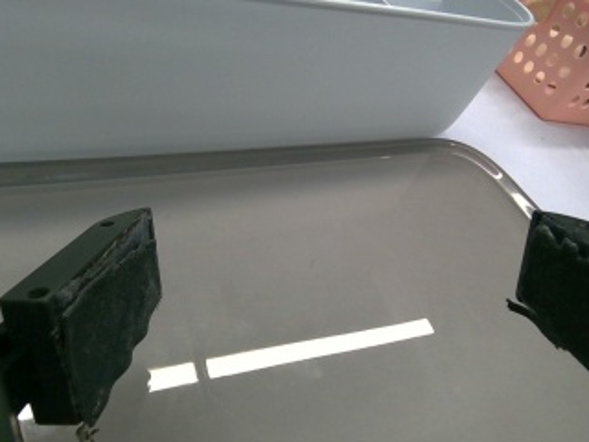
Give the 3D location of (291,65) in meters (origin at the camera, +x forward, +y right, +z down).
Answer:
(0.159, -0.001, -0.062)

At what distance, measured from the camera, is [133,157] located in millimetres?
167

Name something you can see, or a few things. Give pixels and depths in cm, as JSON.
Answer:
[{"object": "metal tray", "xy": [295, 229], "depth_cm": 17.3}, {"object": "grey compartment box", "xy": [184, 74], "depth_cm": 14.4}]

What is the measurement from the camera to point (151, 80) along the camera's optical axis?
0.462 ft

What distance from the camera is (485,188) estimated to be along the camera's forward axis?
23.3 cm

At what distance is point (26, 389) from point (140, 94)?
4.36 inches

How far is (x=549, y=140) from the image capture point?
305 millimetres

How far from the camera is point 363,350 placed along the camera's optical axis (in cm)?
14.5

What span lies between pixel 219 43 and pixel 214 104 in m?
0.027

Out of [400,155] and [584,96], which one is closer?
[400,155]

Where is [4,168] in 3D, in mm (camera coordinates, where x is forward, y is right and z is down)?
(148, -107, -19)

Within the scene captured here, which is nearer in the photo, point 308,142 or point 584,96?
point 308,142

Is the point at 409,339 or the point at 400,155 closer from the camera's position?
the point at 409,339

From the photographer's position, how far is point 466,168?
9.48 inches

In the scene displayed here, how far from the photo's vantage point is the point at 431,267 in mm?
181

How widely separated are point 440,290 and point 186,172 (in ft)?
0.401

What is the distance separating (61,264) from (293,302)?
3.67 inches

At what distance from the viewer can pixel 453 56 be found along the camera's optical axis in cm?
19.2
